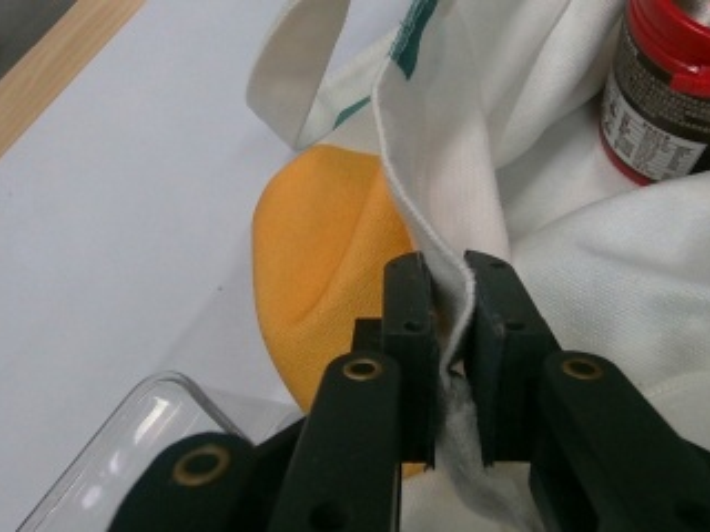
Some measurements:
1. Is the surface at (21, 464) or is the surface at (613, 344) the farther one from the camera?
the surface at (21, 464)
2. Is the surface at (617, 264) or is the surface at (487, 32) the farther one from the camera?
the surface at (487, 32)
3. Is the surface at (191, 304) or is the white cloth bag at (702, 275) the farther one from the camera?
the surface at (191, 304)
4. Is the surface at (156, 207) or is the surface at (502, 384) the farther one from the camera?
the surface at (156, 207)
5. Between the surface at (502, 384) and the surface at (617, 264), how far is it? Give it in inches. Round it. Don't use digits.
three inches
